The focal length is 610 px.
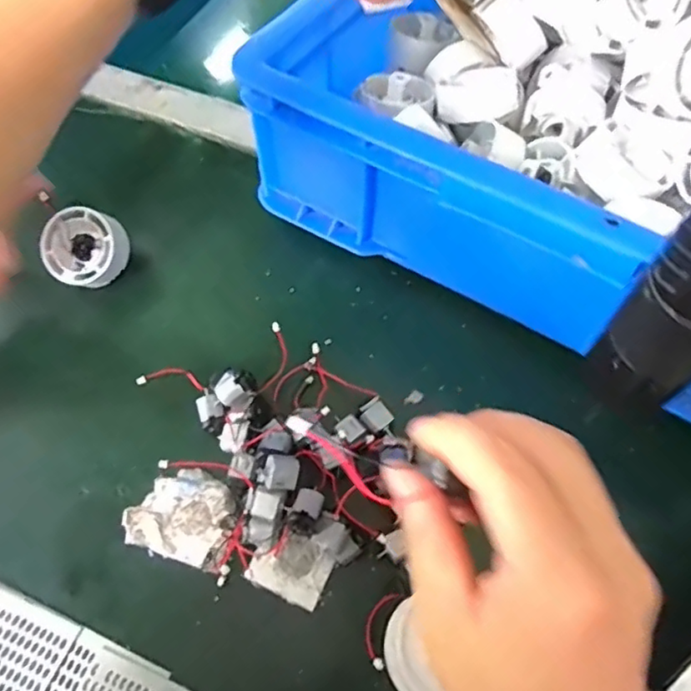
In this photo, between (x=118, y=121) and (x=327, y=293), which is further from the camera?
(x=118, y=121)

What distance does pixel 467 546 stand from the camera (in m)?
0.185

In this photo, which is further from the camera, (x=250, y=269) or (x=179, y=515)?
(x=250, y=269)

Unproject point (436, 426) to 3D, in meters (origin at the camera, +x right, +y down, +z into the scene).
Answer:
(0.028, 0.025, 0.189)

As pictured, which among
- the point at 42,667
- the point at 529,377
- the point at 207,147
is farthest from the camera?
the point at 207,147

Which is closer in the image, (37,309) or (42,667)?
(42,667)

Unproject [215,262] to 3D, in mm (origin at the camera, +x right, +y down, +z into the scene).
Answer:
(-100, -64, 468)

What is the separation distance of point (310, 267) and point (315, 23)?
16.4cm

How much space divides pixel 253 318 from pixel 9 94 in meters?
0.228

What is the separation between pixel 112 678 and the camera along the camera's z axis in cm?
33.6

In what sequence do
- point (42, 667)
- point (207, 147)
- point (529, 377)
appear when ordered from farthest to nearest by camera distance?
point (207, 147), point (529, 377), point (42, 667)

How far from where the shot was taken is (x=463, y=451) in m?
0.178

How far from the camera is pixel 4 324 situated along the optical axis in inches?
17.49

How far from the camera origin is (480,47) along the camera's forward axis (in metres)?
0.452

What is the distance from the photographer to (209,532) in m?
0.372

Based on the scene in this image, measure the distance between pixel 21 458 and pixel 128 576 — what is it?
112mm

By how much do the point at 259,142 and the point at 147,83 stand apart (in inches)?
7.87

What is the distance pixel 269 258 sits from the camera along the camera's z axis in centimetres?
46.8

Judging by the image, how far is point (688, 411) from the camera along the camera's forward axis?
0.371 meters

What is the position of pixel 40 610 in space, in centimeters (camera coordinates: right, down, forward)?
(-17.7, 15.4, 35.4)

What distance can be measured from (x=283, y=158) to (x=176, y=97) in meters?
0.183

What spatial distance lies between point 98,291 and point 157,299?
44mm

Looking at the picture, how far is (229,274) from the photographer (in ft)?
1.514
